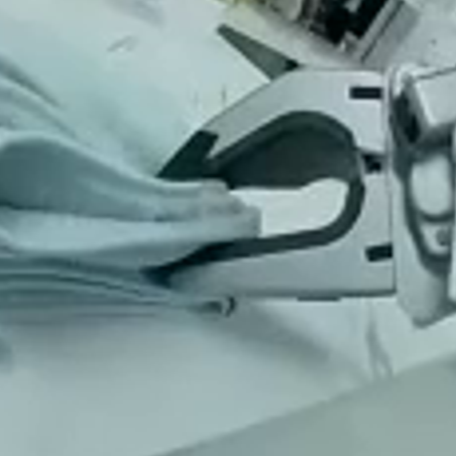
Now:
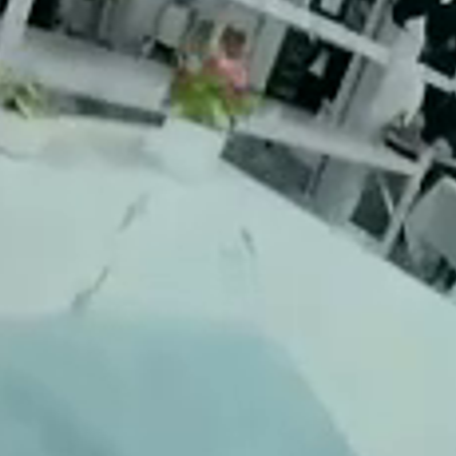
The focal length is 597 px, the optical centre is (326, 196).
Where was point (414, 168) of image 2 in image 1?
hidden
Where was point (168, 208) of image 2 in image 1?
[155, 54]
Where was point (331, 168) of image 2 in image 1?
hidden
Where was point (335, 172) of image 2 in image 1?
hidden
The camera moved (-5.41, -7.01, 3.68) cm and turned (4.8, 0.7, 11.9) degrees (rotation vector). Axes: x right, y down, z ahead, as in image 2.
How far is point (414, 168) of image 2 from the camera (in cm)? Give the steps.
In image 1: hidden, so can't triangulate
Estimated depth ≈ 275.6 cm
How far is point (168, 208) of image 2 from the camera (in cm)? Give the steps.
In image 1: (155, 54)
Lens distortion: too large to triangulate
Estimated depth ≈ 58.5 cm
